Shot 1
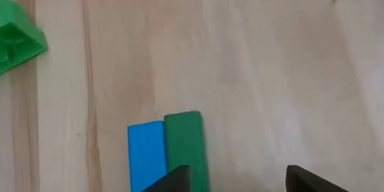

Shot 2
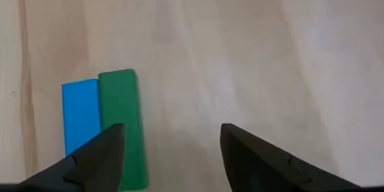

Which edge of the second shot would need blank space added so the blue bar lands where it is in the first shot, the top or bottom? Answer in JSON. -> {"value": "top"}
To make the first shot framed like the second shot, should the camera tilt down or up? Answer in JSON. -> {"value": "down"}
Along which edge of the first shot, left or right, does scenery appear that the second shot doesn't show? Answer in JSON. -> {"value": "left"}
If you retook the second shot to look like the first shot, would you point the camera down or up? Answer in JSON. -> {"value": "up"}
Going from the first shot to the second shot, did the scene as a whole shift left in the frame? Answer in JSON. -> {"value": "yes"}
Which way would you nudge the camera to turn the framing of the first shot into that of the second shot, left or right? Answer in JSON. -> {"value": "right"}
